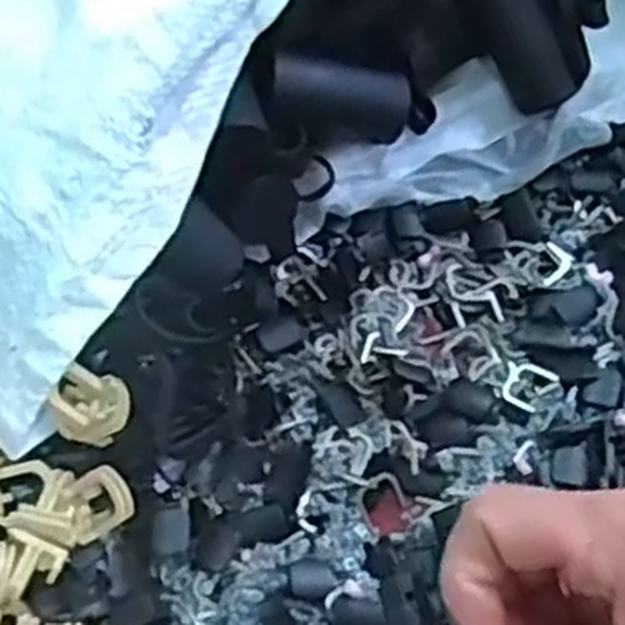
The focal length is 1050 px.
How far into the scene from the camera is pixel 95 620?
1.219ft

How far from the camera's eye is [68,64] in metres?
0.332

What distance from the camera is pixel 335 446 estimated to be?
39.7cm

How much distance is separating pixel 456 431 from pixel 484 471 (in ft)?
0.060

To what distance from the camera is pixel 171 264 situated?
0.393 metres

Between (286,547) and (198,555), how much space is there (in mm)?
31

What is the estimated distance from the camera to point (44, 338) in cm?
35.0

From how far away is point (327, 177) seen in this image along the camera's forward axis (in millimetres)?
439

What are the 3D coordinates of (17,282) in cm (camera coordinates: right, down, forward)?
(-9.5, -1.0, 34.3)

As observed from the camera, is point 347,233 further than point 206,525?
Yes

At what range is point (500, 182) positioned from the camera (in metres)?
0.446

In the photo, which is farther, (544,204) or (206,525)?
(544,204)

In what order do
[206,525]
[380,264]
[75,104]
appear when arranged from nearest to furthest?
1. [75,104]
2. [206,525]
3. [380,264]

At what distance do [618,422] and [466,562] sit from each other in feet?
0.499

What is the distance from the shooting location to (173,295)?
393mm

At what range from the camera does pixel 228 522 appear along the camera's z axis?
385mm

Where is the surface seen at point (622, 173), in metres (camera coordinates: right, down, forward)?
(0.132, -0.059, 0.443)

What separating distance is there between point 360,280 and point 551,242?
81mm

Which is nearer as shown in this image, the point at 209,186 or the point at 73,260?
the point at 73,260

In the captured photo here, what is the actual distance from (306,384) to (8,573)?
12.6 centimetres

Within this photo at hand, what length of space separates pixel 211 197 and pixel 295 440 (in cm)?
9.7

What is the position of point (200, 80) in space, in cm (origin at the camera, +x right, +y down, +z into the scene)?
(-3.8, -7.9, 35.9)

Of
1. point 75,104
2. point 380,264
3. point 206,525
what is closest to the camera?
point 75,104
